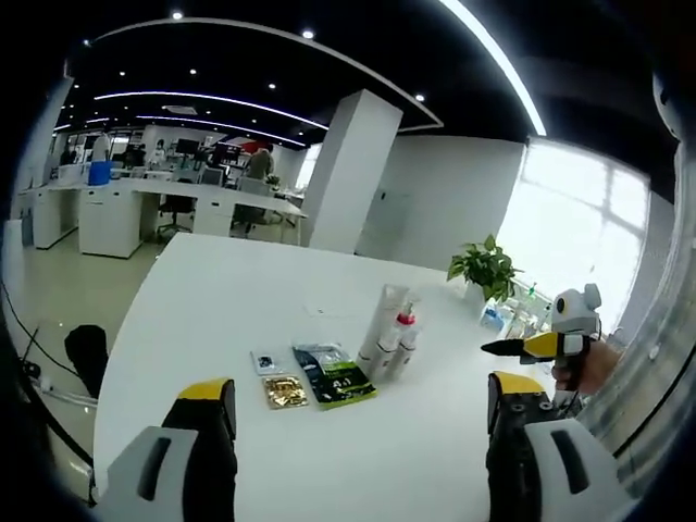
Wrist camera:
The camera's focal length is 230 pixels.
What's the distance to the red cap seen at (405, 321) from the camera position?
1: 16.3 inches 2: 144.6 inches 3: 33.7 inches 4: 69.8 inches
Answer:
1: 16.3 inches
Length of the straight line joining the small white bottle seen at (385, 355) and the tall white tube seen at (383, 320)?
1: 0.3 inches 2: 1.1 inches 3: 2.4 inches 4: 0.5 inches
Answer:
3: 2.4 inches
What depth would a depth sensor at the camera report for the potted plant seen at (485, 265)?
1: 17.0 inches 2: 11.4 inches 3: 38.2 inches 4: 25.5 inches
Answer:
3: 38.2 inches
Checking: how far is the small white bottle seen at (385, 355) from my camera right now?
1: 15.0 inches 2: 23.8 inches
Answer:
1: 15.0 inches
Hey, which is nearer the camera, point (407, 335) or point (269, 400)?
1: point (269, 400) 2: point (407, 335)
Answer:
1: point (269, 400)
Which has the lower depth value, point (436, 172) or the white table seen at (218, 315)?
1: point (436, 172) 2: the white table seen at (218, 315)
Answer:
2: the white table seen at (218, 315)
Between the potted plant seen at (485, 265) and the white table seen at (218, 315), how far is it?
1: 12.5 inches 2: 76.7 inches 3: 22.9 inches 4: 41.9 inches
Answer:
4: 41.9 inches
What depth would a depth sensor at the camera report for the tall white tube seen at (383, 320)?
1: 7.9 inches 2: 2.1 inches 3: 4.0 inches 4: 15.3 inches
Answer:
4: 15.3 inches
